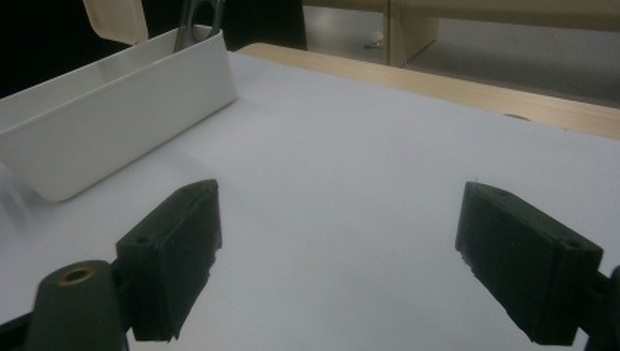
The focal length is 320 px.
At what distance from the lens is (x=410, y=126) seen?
35.7cm

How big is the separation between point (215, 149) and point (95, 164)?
129 mm

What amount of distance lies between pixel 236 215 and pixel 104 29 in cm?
28.0

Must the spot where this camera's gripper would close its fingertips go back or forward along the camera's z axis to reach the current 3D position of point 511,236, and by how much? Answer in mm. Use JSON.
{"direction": "back", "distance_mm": 37}

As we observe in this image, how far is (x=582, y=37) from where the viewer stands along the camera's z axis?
1878 mm

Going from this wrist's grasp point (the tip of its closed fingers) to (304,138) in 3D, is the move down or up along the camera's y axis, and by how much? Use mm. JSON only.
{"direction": "up", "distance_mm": 50}

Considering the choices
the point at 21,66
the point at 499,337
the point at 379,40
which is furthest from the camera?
the point at 379,40

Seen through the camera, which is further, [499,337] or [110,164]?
[110,164]

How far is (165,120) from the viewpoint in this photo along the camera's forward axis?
1.279 feet

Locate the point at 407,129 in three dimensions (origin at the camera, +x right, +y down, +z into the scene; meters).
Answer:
(0.108, -0.051, 0.353)

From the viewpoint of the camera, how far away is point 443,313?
205 millimetres

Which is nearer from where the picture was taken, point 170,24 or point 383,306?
point 383,306

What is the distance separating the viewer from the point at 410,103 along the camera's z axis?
0.39 metres

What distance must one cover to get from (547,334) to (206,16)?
1.700ft

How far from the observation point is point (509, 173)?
0.28 metres

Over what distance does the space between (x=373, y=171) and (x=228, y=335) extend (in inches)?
7.44

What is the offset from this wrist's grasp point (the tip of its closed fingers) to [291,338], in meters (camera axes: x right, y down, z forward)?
(-0.021, 0.100, 0.095)

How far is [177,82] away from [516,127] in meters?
0.38

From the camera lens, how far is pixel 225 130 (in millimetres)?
406

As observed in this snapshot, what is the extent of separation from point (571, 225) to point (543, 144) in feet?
0.33

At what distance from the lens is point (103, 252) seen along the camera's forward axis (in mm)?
285

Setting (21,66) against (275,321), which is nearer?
(275,321)

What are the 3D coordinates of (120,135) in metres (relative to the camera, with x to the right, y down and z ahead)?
(-0.213, -0.046, 0.357)

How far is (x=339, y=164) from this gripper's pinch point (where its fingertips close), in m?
0.21

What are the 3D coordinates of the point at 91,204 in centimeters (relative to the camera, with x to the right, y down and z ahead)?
(-23.3, 3.0, 33.8)

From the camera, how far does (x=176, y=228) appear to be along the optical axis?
0.07 meters

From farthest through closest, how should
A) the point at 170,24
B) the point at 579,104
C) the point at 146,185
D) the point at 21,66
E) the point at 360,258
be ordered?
the point at 170,24, the point at 21,66, the point at 579,104, the point at 146,185, the point at 360,258
